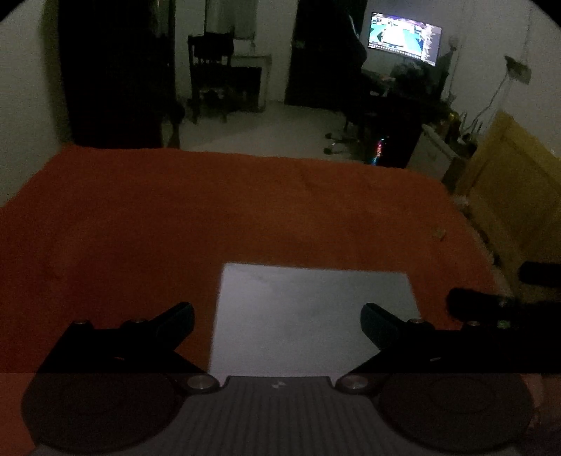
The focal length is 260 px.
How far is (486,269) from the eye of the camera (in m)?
0.694

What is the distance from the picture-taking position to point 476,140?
1.000 m

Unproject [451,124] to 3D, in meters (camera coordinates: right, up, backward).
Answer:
(0.890, 0.612, -1.031)

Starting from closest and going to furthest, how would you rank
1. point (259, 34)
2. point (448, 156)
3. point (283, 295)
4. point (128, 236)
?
point (283, 295)
point (128, 236)
point (448, 156)
point (259, 34)

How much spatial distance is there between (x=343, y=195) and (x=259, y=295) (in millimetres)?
563

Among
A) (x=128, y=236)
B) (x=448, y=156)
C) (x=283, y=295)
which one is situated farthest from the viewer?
(x=448, y=156)

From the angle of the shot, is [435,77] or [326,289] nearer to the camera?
[326,289]

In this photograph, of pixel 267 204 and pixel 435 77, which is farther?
pixel 435 77

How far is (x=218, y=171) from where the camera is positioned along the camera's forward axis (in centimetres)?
84.6

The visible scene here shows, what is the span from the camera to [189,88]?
2639mm

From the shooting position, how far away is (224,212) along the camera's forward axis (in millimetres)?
702

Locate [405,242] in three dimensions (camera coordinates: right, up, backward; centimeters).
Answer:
(38.0, 0.3, -72.7)

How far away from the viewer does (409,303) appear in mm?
427

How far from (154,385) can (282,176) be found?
86.1cm

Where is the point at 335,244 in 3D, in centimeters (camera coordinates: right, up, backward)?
(14.8, -0.3, -68.5)

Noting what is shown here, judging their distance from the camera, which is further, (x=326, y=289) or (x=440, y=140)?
(x=440, y=140)

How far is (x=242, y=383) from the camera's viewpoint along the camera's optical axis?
0.060 metres

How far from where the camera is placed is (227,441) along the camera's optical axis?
4.1cm

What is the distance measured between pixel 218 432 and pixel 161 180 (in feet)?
2.799

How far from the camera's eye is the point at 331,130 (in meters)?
2.908

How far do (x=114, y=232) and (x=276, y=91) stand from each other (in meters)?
3.093

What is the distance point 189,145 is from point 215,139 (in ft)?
0.930

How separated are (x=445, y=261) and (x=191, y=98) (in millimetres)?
3176
